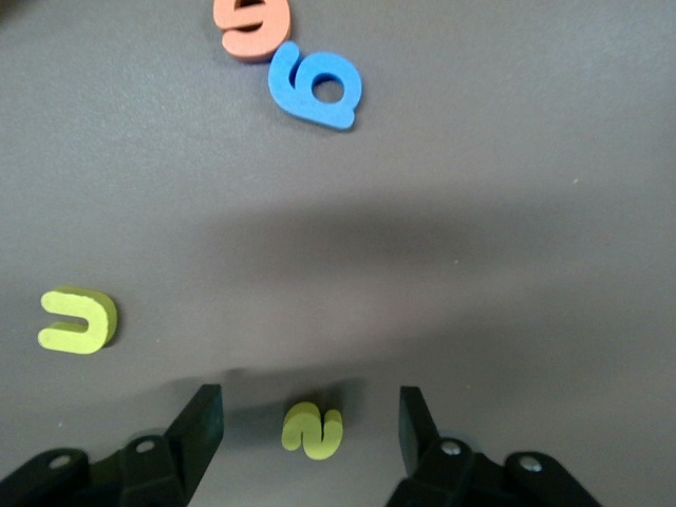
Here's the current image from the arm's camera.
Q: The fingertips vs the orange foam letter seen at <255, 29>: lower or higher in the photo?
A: lower
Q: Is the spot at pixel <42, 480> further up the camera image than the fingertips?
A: no
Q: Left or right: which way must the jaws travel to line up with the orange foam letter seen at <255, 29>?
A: left
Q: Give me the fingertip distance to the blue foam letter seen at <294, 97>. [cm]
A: roughly 11.7 centimetres
